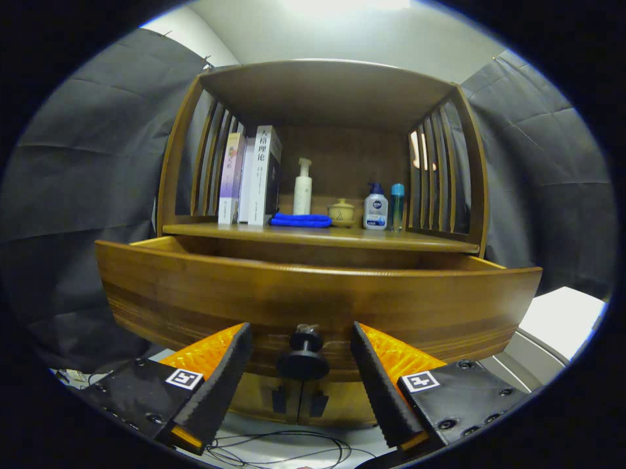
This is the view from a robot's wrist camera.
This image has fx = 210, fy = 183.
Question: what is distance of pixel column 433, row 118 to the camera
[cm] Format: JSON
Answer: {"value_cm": 40.2}

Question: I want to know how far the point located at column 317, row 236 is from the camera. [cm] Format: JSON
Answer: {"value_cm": 28.7}

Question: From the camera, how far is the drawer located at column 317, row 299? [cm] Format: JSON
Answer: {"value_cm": 14.8}

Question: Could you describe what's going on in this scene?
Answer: A gripper with two orange-padded fingers faces a wooden cabinet whose wide drawer is pulled out. On the shelf above are some books, a white pump bottle, a folded blue cloth, a small lidded pot and a couple of other bottles. Dark grey fabric hangs on both sides, and some black cables lie below.

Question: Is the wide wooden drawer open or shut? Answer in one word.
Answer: Open

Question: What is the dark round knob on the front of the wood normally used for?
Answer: Pulling the drawer open

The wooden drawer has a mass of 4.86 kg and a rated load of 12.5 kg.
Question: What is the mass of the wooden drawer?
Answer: The wooden drawer has a mass of 4.86 kg.

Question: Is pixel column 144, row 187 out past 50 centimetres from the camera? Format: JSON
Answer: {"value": true}

